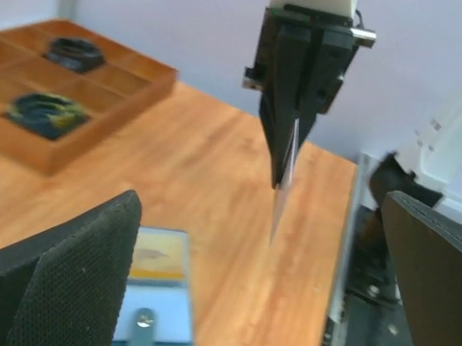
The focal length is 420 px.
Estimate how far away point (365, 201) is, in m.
0.719
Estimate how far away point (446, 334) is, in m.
0.098
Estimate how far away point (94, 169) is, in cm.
54.6
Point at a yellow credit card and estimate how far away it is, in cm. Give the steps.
Position in the image: (159, 253)
Edges: (157, 279), (163, 232)
Size in pixels = √((163 - 157)² + (279 - 232)²) = 47 px
Actual size ≈ 5.3 cm
Distance from the camera = focal length · actual size / size in pixels = 420 · 5.3 / 47 = 47.4 cm
